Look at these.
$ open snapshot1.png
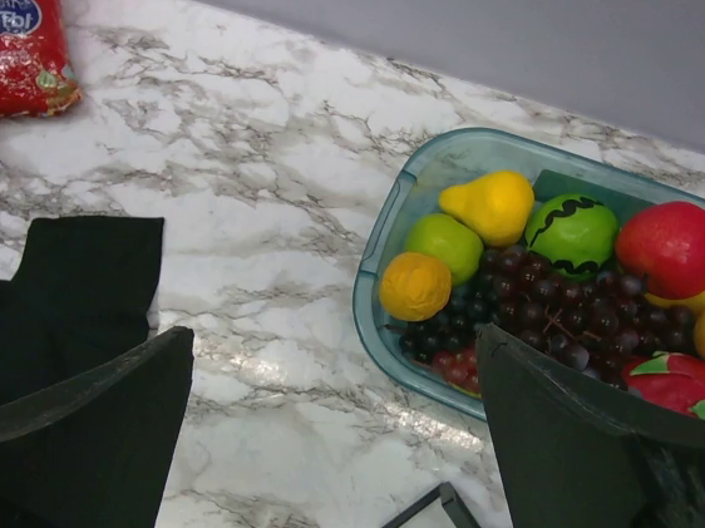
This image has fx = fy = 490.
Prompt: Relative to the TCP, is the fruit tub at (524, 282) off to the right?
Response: yes

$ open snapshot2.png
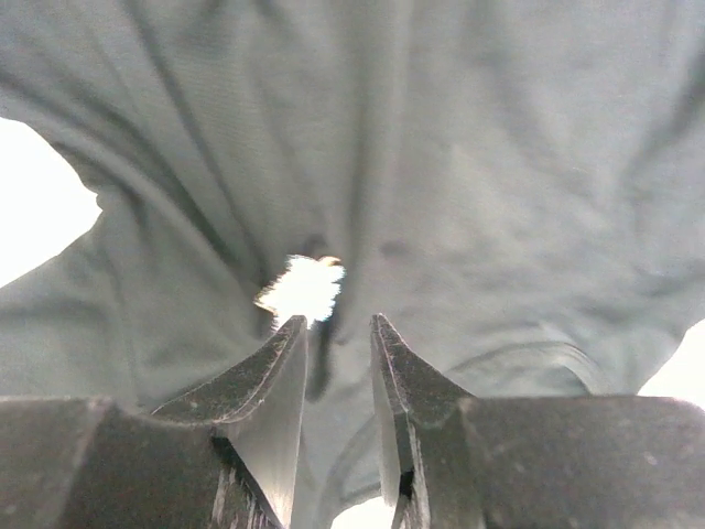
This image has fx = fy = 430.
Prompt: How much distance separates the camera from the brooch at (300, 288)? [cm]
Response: approximately 18.9 cm

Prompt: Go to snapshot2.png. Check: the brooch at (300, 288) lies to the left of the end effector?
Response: yes

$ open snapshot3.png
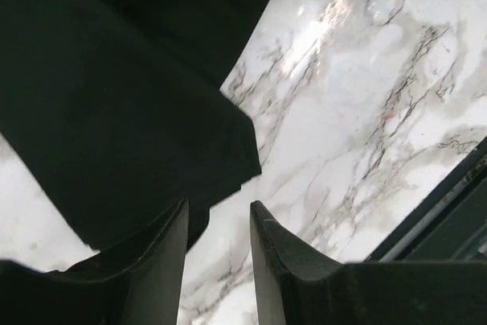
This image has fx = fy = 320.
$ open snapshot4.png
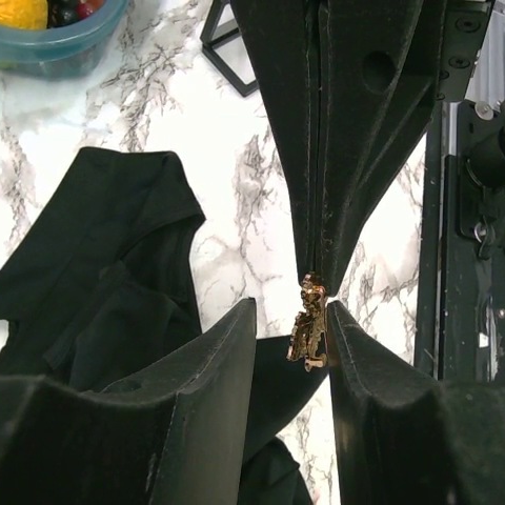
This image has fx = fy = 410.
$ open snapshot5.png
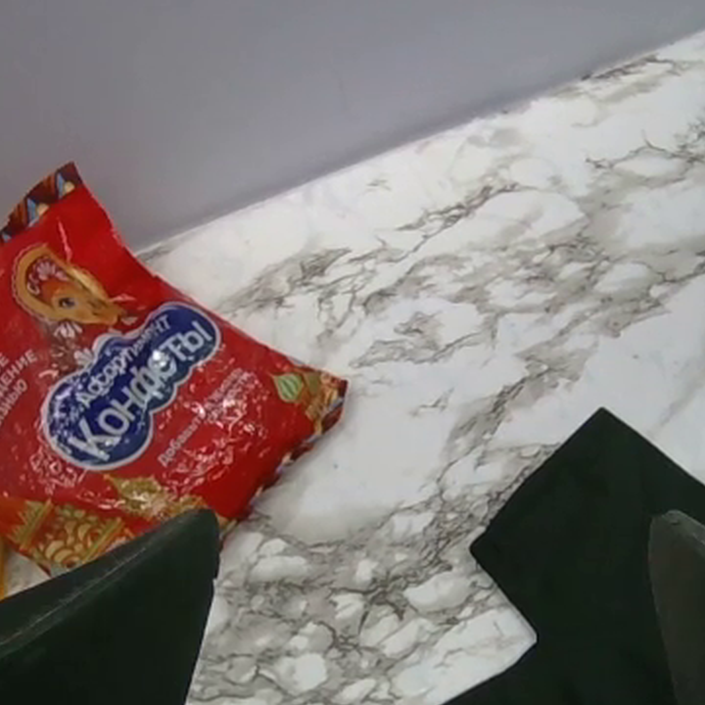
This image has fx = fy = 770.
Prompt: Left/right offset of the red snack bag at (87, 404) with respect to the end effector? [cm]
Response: left: 21.2 cm

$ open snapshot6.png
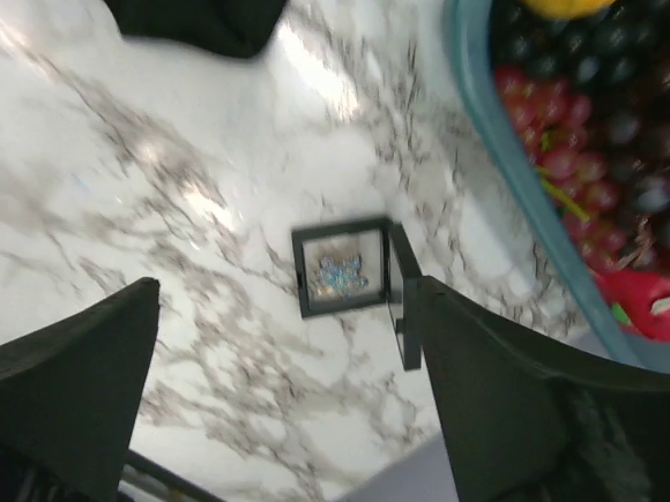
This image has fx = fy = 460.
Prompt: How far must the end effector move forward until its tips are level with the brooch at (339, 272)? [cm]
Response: approximately 10.4 cm

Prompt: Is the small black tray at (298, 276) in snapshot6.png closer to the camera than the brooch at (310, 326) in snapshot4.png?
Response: no

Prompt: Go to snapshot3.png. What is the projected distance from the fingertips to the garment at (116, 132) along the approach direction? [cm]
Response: approximately 6.8 cm

